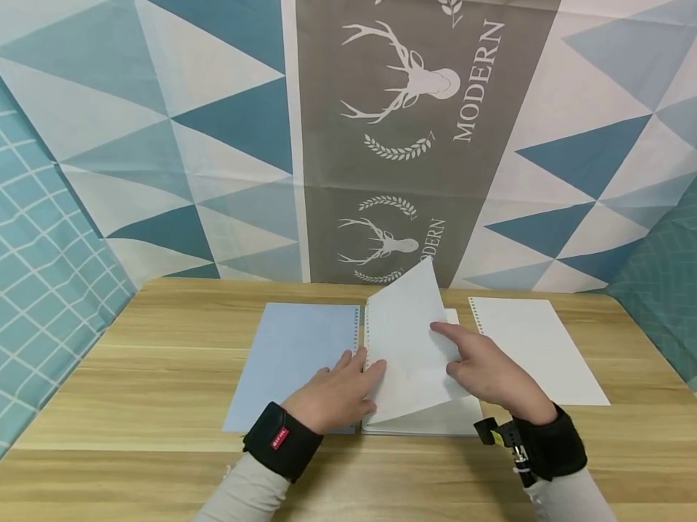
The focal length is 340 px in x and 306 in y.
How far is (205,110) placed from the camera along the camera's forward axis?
0.49 meters

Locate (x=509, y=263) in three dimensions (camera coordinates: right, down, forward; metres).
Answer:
(0.321, 0.006, 0.648)

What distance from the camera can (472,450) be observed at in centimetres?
44.9

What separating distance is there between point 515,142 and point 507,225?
0.545ft

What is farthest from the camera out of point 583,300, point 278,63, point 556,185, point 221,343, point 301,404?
point 583,300

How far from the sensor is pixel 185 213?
60.9cm

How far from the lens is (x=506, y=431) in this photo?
13.28 inches

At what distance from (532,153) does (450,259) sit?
0.25 meters

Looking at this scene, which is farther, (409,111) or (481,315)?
(481,315)

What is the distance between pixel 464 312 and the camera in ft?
2.16

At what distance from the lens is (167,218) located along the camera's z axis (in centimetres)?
61.4

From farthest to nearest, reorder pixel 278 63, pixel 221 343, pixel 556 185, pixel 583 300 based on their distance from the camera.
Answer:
pixel 583 300 > pixel 221 343 > pixel 556 185 > pixel 278 63

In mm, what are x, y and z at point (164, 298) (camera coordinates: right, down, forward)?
(-351, 80, 677)

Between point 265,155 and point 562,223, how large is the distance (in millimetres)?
513

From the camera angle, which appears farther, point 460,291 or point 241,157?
point 460,291

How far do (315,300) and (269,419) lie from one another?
1.086 ft

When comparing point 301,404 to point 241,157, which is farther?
point 241,157

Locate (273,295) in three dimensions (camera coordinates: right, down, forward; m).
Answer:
(-0.147, 0.076, 0.686)

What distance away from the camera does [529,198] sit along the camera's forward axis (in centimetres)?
53.3

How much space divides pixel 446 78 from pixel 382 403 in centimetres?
49.7

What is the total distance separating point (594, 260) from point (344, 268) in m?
0.54

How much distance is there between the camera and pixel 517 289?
71.3cm

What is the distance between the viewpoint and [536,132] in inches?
18.19
